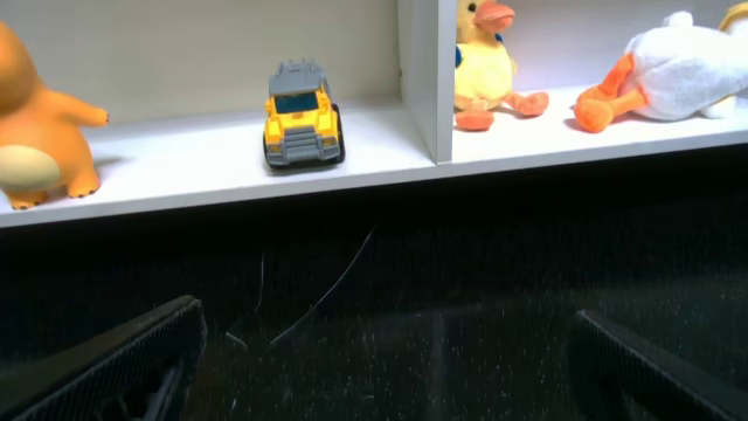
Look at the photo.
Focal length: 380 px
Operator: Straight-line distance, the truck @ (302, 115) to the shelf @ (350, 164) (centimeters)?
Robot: That's roughly 5.5 cm.
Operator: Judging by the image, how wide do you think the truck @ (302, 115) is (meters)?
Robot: Around 0.054 m across.
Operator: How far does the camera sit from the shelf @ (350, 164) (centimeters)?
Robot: Estimated at 31.0 cm.
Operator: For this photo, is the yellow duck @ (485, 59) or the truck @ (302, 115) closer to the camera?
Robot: The truck is closer.
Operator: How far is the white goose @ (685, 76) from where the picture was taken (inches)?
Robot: Estimated at 11.6 in.
